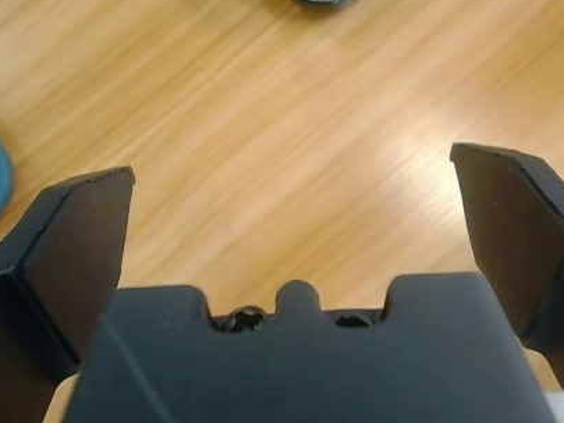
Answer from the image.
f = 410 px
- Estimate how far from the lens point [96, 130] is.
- 27.2 cm
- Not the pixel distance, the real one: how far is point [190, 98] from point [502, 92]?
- 21.0 cm
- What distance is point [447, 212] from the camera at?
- 27.0 cm
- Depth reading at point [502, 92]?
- 27.2 cm
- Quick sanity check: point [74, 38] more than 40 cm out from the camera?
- no
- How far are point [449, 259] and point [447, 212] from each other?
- 3.1 cm
